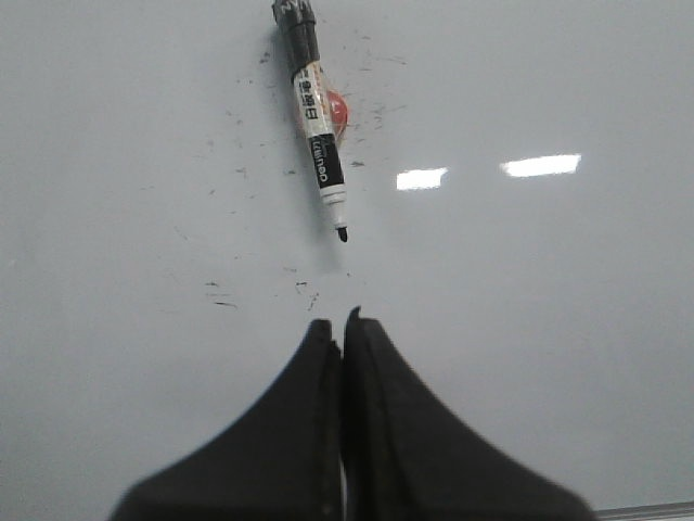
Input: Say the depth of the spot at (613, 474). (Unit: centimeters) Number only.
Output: 30.9
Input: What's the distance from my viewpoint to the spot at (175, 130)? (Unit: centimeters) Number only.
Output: 31.2
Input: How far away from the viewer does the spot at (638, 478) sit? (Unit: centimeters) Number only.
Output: 30.8
